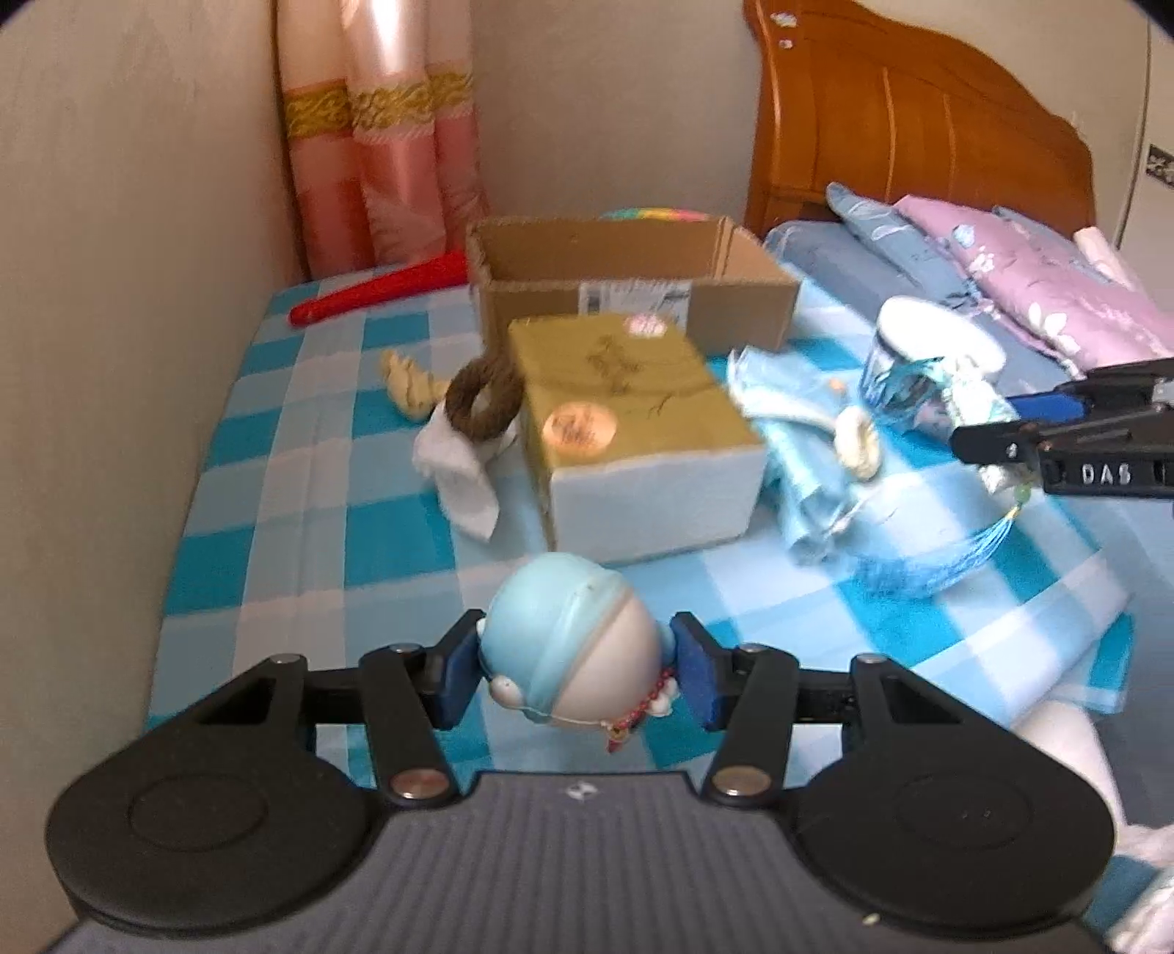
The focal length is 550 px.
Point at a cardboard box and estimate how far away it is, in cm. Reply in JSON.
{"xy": [642, 455], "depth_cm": 21.4}
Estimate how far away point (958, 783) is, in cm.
5.1
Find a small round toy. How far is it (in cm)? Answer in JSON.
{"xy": [572, 650], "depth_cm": 11.5}
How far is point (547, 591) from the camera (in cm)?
12.2
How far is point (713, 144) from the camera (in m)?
1.113
